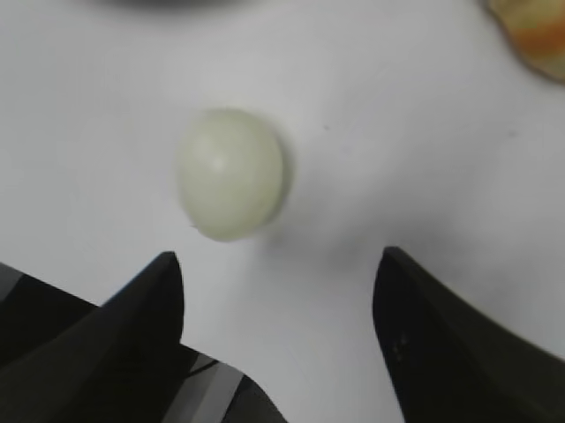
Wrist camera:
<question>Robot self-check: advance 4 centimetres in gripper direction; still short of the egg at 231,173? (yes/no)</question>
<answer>yes</answer>
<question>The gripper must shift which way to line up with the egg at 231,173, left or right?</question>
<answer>My answer: left.</answer>
